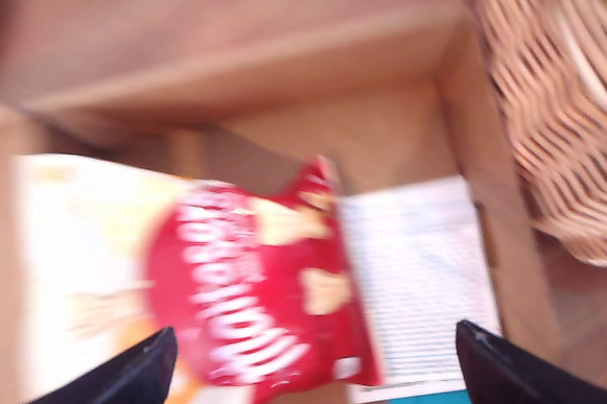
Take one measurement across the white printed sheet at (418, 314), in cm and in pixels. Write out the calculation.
Actual span ≈ 9.6 cm
Opposite edges: (402, 186), (428, 392)
Span in pixels = √((428 - 402)² + (392 - 186)²) = 208 px
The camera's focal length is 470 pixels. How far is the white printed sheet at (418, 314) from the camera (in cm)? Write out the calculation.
Distance = focal length · actual span / span in pixels = 470 · 9.6 / 208 = 21.7 cm
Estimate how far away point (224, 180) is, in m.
0.227
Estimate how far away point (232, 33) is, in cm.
22.8
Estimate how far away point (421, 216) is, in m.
0.217
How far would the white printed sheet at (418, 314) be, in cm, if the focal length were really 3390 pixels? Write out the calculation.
Distance = focal length · actual span / span in pixels = 3390 · 9.6 / 208 = 156.5 cm
